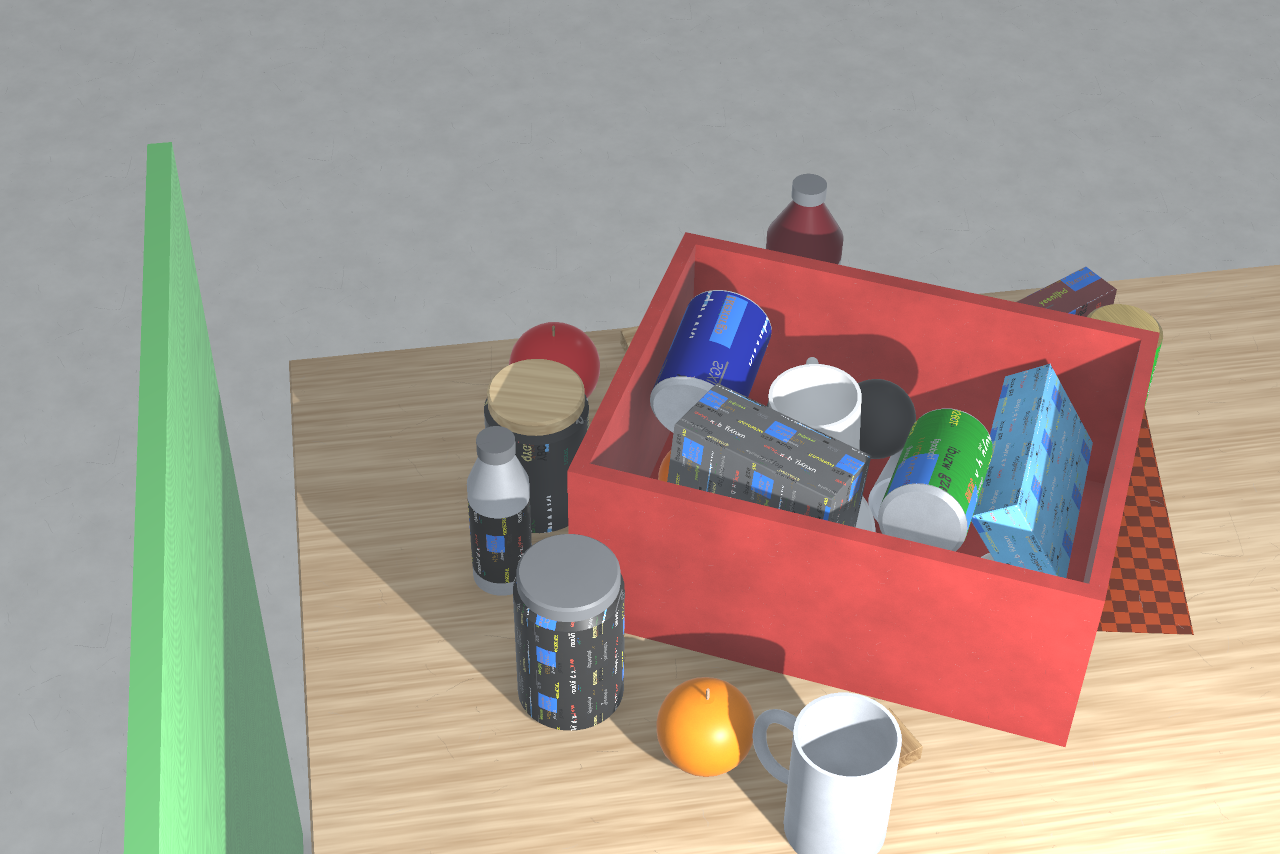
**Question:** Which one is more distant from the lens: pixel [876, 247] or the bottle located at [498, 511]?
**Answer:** pixel [876, 247]

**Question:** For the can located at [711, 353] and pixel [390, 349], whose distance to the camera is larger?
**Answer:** pixel [390, 349]

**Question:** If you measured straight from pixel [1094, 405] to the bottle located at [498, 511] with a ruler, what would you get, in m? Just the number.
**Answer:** 0.51

